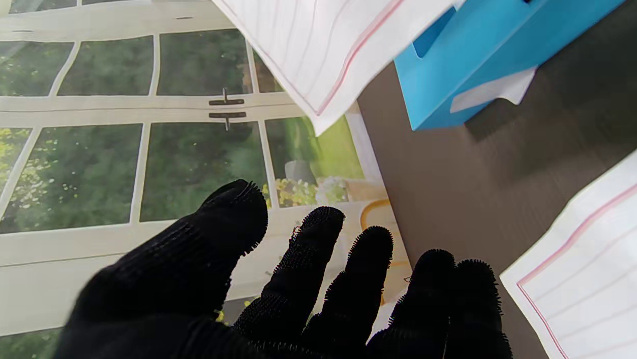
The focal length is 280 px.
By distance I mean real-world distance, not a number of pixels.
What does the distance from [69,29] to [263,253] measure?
0.63 metres

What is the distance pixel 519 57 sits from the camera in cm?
19.4

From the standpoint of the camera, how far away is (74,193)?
40.1 cm

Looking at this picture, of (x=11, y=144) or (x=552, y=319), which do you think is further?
(x=11, y=144)

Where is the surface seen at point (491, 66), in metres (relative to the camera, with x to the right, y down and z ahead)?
(0.121, -0.078, 0.200)

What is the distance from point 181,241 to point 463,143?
310mm

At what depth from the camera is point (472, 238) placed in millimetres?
306

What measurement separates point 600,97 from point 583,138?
27 millimetres

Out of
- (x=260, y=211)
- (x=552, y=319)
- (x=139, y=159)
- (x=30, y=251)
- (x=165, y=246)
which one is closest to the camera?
(x=165, y=246)

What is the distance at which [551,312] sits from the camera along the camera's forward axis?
8.72 inches

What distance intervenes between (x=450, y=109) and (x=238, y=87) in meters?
0.44

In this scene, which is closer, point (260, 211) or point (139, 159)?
point (260, 211)

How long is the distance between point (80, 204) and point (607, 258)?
0.58m

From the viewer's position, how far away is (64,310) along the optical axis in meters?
0.33

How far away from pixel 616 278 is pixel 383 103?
37.4 centimetres

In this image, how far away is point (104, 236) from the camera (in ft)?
1.26

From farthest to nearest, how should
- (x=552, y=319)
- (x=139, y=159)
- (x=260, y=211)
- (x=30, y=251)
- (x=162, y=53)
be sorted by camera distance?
(x=162, y=53), (x=139, y=159), (x=30, y=251), (x=552, y=319), (x=260, y=211)

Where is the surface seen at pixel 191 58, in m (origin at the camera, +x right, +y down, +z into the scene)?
(-0.268, -0.254, 0.588)

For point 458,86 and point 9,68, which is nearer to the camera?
point 458,86

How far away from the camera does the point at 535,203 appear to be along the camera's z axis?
22.9 cm

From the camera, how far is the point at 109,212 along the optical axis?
40.1 centimetres

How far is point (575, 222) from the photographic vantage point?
0.632 ft

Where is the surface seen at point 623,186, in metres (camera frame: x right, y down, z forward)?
(0.182, 0.004, 0.167)
